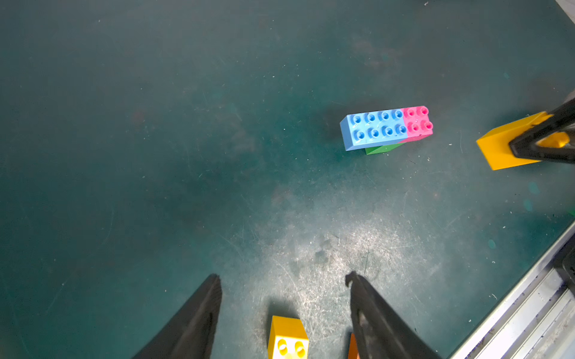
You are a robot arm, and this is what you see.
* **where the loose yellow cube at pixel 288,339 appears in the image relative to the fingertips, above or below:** below
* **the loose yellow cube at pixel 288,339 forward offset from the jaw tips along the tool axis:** 4 centimeters
